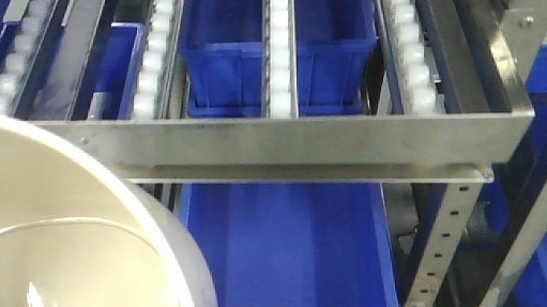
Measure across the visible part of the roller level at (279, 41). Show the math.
True span ≈ 3.7 cm
Edge pixels: (263, 41), (295, 41)
Span in the image = 295 - 263 = 32 px
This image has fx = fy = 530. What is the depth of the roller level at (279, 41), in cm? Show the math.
Distance = focal length × true span / span in the image = 530 × 3.7 / 32 = 61.3 cm
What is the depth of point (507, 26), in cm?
52.0
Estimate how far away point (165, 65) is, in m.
0.61
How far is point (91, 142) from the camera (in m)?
0.52
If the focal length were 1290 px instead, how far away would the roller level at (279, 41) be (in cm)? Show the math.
Distance = focal length × true span / span in the image = 1290 × 3.7 / 32 = 149.2 cm
